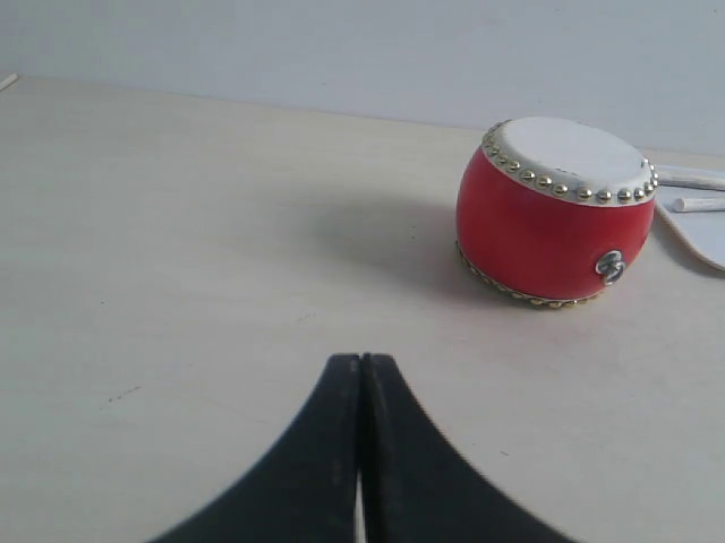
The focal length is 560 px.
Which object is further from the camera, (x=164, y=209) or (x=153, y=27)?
(x=153, y=27)

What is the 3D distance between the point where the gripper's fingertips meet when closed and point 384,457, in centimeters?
4.1

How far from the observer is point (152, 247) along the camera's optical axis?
1.377ft

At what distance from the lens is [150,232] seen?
1.423ft

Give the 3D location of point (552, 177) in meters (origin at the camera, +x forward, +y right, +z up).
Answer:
(0.352, 0.121, 0.044)

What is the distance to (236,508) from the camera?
64 mm

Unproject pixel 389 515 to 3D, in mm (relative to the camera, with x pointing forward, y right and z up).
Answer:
(64, 3, -31)

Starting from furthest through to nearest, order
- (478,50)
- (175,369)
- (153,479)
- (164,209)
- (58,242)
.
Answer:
(478,50)
(164,209)
(58,242)
(175,369)
(153,479)

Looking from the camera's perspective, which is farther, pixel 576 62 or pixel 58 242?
pixel 576 62

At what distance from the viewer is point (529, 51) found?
0.598 m

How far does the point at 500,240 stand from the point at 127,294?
0.841ft

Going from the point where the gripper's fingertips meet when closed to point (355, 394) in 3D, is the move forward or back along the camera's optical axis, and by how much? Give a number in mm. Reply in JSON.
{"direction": "back", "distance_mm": 23}

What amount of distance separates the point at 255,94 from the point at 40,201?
0.277 metres

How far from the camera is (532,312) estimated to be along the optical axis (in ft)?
1.334

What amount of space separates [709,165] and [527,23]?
27.2cm

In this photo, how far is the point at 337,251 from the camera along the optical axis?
1.443ft

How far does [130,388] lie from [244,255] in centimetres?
13.7

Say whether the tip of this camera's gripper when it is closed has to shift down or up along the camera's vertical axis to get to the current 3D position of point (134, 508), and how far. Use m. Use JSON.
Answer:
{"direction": "down", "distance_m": 0.090}

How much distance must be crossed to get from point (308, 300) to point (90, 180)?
23.7cm

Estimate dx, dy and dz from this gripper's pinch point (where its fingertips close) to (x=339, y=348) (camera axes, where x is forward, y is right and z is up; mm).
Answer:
(237, -15, -34)

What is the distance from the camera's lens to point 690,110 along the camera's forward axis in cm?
63.0

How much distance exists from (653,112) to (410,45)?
0.933 feet

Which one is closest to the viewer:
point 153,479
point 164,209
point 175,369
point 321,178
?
point 153,479

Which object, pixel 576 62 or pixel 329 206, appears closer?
pixel 329 206

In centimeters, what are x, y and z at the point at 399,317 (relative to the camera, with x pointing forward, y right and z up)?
(38.7, 2.7, -4.9)

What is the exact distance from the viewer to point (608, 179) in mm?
352

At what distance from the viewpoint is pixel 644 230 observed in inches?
15.03
